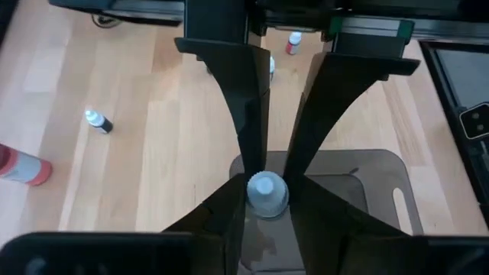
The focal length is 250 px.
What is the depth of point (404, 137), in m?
0.379
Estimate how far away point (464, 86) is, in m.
0.412
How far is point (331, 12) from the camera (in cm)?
9.2
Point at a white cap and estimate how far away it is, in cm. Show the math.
Position in the image: (267, 190)
Edges: (267, 171), (267, 218)
Size in pixels = 218 - 171 = 47 px
Physical size ≈ 1.9 cm
Depth = focal length * physical size / size in pixels = 250 * 1.9 / 47 = 10.1 cm
